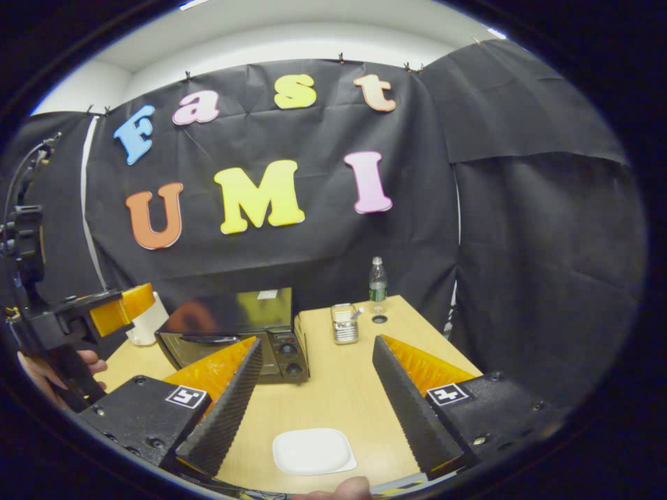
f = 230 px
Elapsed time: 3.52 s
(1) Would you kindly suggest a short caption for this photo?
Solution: Robot gripper facing a Fast UMI tabletop setup
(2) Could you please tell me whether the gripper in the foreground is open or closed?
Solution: The gripper is open.
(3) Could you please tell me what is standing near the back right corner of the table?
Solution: It is a clear plastic bottle with a green label.
(4) Find the depth of the point at (268, 348). I need it in cm. A rough figure will do.
Solution: 39
(5) Is the bottle at (378, 280) in excess of 59 cm from the lens? (yes/no)
Solution: yes
(6) Which is at a greater distance from the camera, the point at (244, 275) or the desk at (340, 389)?
Solution: point at (244, 275)
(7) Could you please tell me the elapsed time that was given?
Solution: 3.52 s
